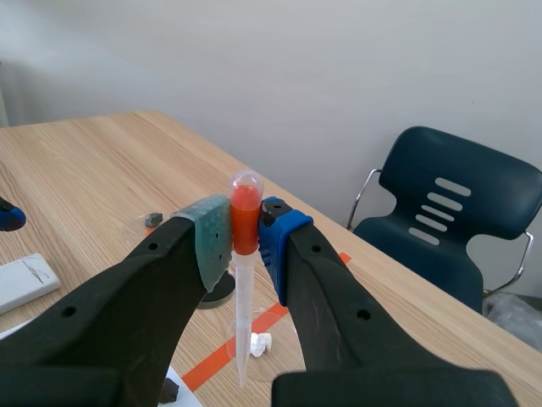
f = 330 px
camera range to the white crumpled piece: 15 inches
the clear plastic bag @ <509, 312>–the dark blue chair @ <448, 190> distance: 34 inches
